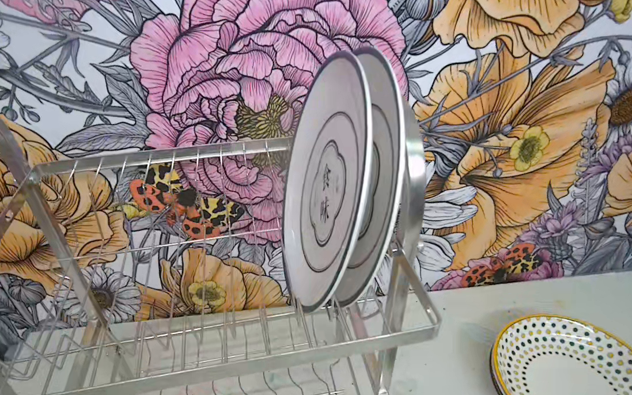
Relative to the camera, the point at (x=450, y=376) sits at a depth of 0.56 meters.
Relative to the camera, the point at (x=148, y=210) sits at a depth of 0.54 meters.
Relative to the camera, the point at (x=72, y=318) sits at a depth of 0.61 meters.
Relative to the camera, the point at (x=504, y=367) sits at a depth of 0.53 meters.
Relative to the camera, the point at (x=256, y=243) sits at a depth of 0.60 meters.
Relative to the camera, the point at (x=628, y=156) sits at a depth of 0.64 meters.
